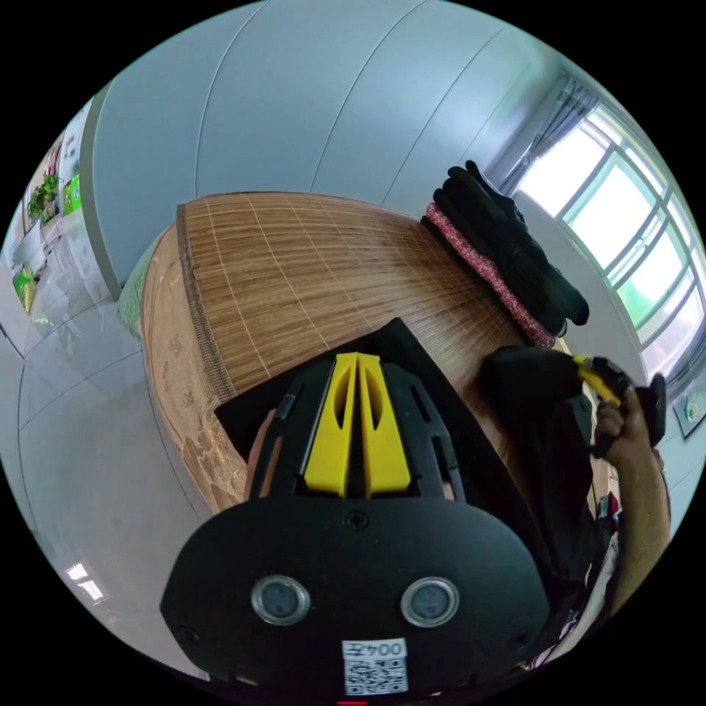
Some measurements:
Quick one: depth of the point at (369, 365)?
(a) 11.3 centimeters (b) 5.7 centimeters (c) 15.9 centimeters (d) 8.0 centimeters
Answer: (a) 11.3 centimeters
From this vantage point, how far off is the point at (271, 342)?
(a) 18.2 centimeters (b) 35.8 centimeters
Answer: (a) 18.2 centimeters
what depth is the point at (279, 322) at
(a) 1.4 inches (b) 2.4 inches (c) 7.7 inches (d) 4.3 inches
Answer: (c) 7.7 inches
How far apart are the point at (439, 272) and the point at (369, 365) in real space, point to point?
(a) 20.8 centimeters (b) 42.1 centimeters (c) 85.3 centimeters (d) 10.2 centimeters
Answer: (b) 42.1 centimeters
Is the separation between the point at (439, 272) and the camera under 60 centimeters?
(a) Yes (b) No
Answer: (a) Yes
